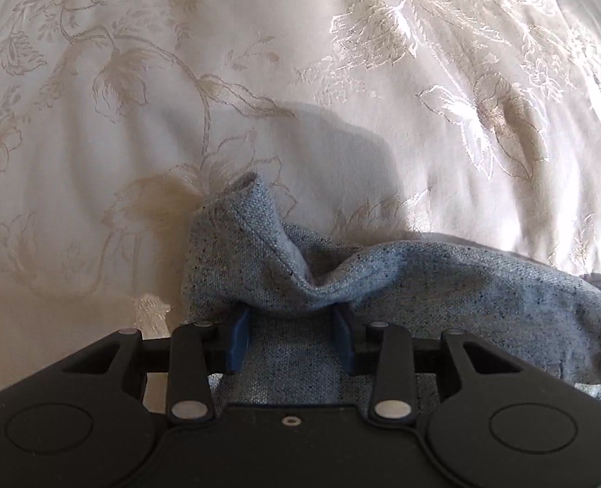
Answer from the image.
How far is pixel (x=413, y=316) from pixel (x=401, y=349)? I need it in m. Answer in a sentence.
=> Between pixel (x=413, y=316) and pixel (x=401, y=349), the distance is 0.058 m.
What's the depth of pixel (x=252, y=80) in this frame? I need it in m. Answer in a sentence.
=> The photo places pixel (x=252, y=80) at a depth of 0.179 m.
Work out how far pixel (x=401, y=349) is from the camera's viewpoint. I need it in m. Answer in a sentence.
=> The photo places pixel (x=401, y=349) at a depth of 0.087 m.
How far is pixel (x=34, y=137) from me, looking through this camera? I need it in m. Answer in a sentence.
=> The distance from the camera to pixel (x=34, y=137) is 0.176 m.
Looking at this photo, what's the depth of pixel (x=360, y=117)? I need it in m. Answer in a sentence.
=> From where the picture was taken, pixel (x=360, y=117) is about 0.175 m away.
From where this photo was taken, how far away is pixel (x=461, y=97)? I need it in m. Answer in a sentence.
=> In this image, the depth of pixel (x=461, y=97) is roughly 0.183 m.
